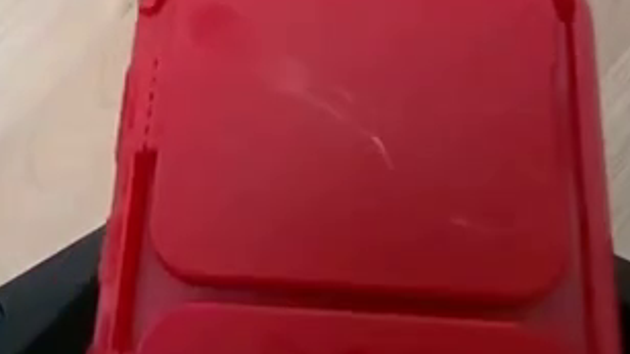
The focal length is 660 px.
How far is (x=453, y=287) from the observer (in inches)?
2.34

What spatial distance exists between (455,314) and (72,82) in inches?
4.52

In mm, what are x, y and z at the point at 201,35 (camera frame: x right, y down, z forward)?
(-11, -14, 64)

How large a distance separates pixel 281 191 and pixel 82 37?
0.11 m

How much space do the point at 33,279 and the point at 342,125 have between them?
44mm

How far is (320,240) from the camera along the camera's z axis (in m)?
0.06

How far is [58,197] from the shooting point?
0.14 meters

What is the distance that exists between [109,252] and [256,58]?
23 mm

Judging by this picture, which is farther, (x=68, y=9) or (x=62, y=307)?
(x=68, y=9)

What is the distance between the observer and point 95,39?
0.15 metres

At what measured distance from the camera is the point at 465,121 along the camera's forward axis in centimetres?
6.2

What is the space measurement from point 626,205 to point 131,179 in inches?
4.64

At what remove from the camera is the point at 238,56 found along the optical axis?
0.06 meters

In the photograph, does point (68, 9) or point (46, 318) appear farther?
point (68, 9)

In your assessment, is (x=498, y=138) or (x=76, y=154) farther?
(x=76, y=154)

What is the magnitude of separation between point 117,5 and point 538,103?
4.59 inches

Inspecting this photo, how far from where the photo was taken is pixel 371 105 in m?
0.06

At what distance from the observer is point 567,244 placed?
6.1cm

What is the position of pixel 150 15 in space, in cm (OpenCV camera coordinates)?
(-1.7, -1.7, 6.7)

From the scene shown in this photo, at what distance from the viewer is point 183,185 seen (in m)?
0.06

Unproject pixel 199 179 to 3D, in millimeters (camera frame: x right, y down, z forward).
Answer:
(-11, 0, 61)
